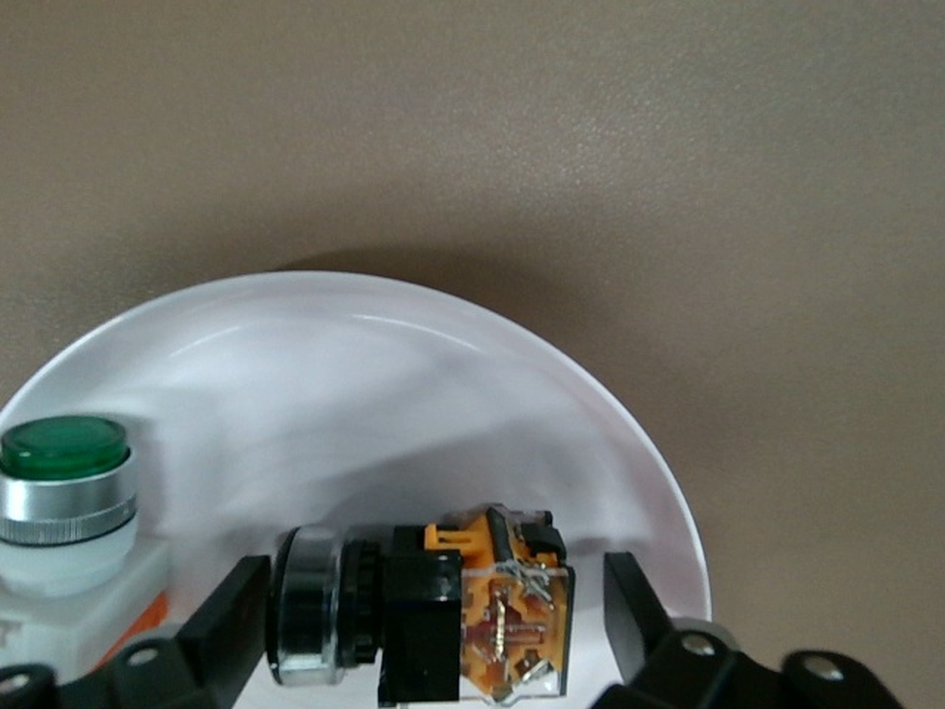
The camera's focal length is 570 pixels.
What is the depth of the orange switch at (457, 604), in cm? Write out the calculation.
Actual size ≈ 6.8 cm
Endpoints: (270, 604), (572, 604)
Apparent size = 572 - 270 = 302 px
Depth = focal length × actual size / apparent size = 570 × 6.8 / 302 = 12.8 cm
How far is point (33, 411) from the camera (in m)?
0.128
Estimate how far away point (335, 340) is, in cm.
14.0
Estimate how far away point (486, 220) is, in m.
0.137
